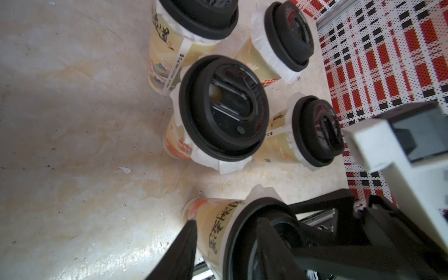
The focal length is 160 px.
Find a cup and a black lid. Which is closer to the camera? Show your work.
Cup: at (277, 50), depth ≈ 19.0 cm
Black lid: at (223, 99), depth ≈ 12.7 cm
Compare the depths: 12.7 < 19.0
Closer: black lid
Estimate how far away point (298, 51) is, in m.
0.192
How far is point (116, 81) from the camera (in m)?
0.251
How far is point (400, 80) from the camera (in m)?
0.529
